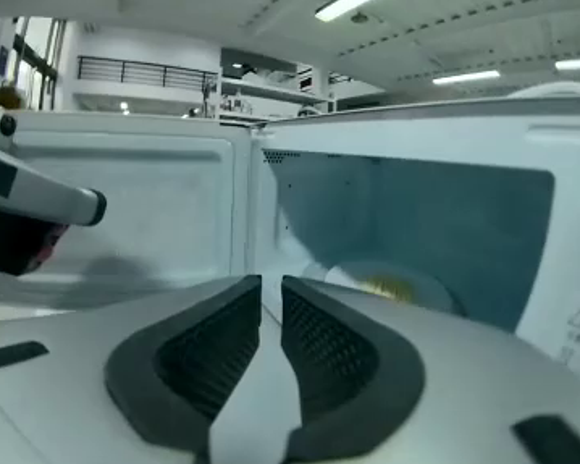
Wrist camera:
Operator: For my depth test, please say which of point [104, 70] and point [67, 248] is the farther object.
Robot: point [104, 70]
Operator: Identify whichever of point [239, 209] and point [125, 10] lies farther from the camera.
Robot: point [125, 10]
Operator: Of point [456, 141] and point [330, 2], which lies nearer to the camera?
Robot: point [456, 141]
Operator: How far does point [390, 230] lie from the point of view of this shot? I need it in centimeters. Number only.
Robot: 45.8
